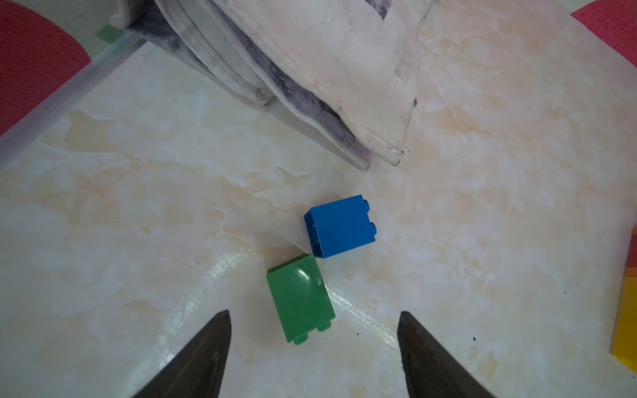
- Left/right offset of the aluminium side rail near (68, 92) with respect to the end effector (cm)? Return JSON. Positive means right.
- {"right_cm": -18.4}
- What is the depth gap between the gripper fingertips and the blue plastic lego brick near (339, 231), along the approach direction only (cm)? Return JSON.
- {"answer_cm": 6.1}
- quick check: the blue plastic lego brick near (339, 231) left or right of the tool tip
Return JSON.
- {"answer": "right"}
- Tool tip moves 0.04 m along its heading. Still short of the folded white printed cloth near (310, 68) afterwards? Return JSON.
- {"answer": true}
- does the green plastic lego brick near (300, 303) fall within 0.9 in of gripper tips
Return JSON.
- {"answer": false}
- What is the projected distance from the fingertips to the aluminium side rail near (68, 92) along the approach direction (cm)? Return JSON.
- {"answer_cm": 11.9}
